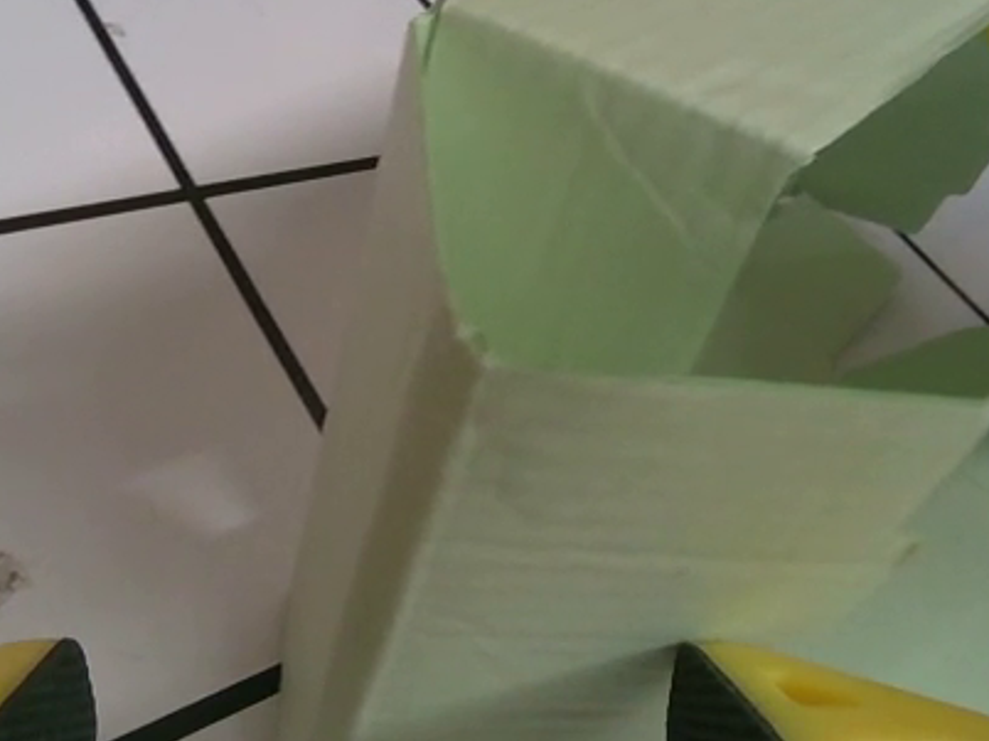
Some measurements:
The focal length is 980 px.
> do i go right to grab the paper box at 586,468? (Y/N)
Y
